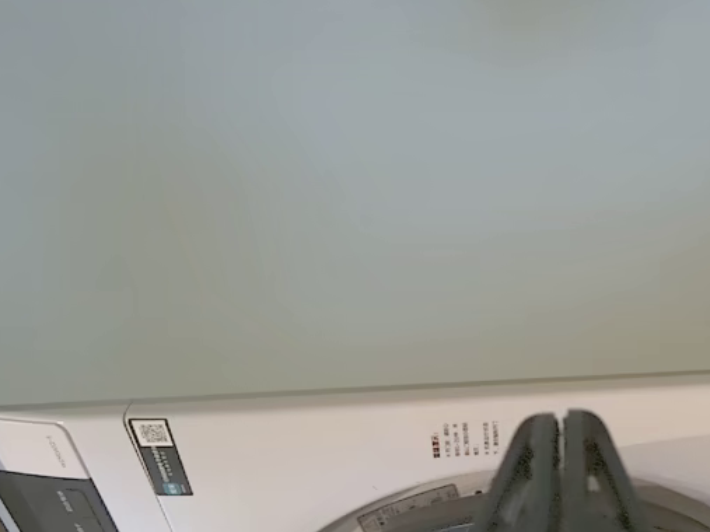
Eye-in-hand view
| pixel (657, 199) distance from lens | 0.352 m |
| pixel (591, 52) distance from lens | 0.329 m |
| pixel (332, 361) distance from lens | 0.421 m |
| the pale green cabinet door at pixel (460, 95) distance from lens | 0.348 m |
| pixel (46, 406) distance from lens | 0.467 m |
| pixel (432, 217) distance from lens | 0.376 m |
